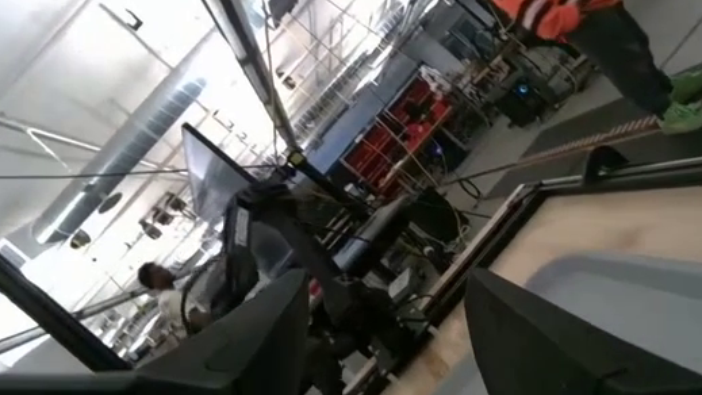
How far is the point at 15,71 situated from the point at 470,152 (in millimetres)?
4806

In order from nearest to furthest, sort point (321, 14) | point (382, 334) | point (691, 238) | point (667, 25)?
1. point (691, 238)
2. point (382, 334)
3. point (667, 25)
4. point (321, 14)

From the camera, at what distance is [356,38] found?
530.6 centimetres

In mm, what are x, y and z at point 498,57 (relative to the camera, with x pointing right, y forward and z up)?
(1825, 5534, 1730)

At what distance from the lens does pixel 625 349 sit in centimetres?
6.5

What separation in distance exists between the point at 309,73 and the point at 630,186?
4.94m

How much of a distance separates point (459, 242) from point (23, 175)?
3733 mm

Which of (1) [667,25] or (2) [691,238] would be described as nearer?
(2) [691,238]

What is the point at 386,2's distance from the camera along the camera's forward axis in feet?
17.31

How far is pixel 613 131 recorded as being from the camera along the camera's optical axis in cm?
334.0

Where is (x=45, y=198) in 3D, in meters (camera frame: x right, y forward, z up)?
(-2.530, 3.598, -0.006)

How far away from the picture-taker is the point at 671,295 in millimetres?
383

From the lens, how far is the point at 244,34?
10.523ft

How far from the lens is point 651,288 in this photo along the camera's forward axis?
408mm

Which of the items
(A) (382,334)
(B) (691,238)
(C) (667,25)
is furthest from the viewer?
(C) (667,25)

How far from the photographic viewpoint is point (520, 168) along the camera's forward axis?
4.62m

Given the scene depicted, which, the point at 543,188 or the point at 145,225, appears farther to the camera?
the point at 145,225

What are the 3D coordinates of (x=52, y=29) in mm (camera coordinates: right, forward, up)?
(-1767, 2609, 993)

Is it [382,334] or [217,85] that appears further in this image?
[217,85]

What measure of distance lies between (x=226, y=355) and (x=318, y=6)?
218.46 inches

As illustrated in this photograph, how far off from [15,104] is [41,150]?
0.58 meters

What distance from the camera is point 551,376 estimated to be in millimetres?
67

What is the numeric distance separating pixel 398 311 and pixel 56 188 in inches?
150.05
